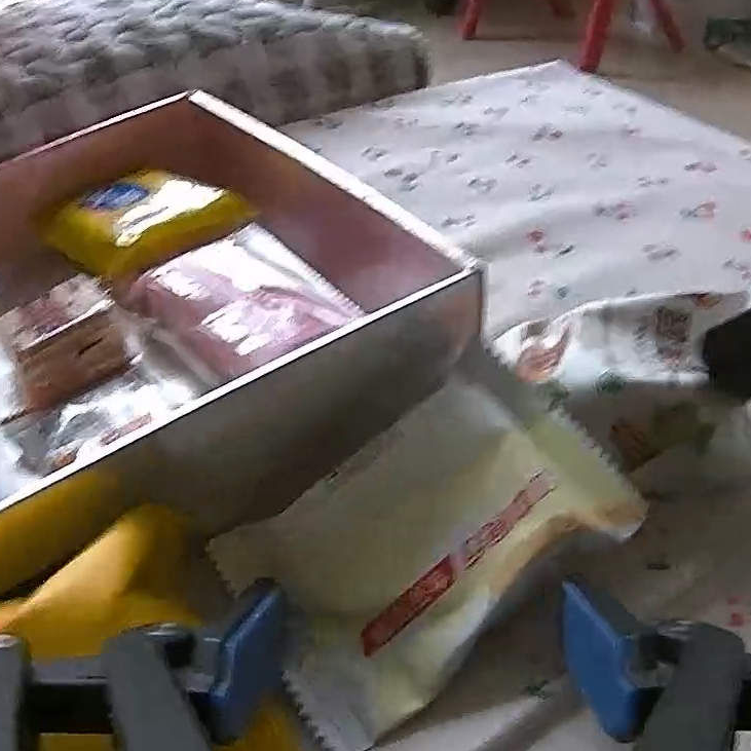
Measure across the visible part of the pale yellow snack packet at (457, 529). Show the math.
True span ≈ 8.0 cm
Endpoints: (301, 638), (589, 437)
Apparent span = √((589 − 301)² + (638 − 437)²) = 351 px
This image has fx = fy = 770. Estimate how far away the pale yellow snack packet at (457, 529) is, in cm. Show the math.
Distance from the camera = focal length × true span ÷ apparent span = 770 × 8.0 ÷ 351 = 17.5 cm
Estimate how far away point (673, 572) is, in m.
0.179
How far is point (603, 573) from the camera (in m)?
0.180
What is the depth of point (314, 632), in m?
0.171
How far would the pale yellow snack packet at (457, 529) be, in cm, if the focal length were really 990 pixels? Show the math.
Distance from the camera = focal length × true span ÷ apparent span = 990 × 8.0 ÷ 351 = 22.6 cm
